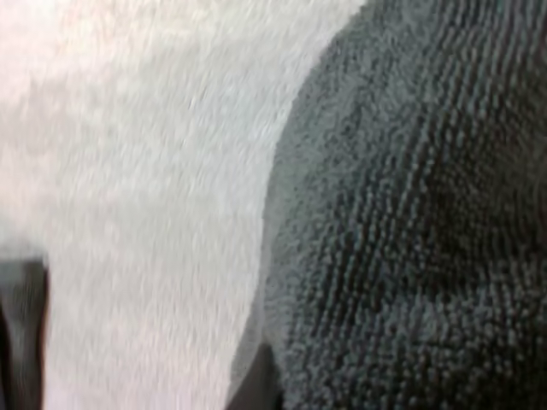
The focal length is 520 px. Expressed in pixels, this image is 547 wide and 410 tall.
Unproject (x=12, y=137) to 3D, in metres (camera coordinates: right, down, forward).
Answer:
(-0.221, -0.062, 0.434)

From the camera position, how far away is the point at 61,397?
38.5 centimetres

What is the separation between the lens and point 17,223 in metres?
0.42

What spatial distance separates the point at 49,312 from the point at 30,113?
0.16 m

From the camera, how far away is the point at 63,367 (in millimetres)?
384

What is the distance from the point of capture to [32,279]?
1.250ft

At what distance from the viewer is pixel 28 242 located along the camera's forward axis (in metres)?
0.41

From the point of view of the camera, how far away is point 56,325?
39.0cm

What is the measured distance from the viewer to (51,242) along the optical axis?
15.57 inches

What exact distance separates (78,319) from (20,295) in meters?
0.04

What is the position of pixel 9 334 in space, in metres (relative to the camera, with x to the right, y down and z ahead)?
(-0.190, 0.086, 0.369)

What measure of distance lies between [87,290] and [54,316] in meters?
0.04

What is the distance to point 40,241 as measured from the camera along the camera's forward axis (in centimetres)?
40.4

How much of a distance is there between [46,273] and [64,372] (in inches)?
2.95

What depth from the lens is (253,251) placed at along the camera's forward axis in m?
0.29

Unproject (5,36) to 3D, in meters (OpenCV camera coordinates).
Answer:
(-0.231, -0.149, 0.441)

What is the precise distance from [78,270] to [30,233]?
0.217 ft
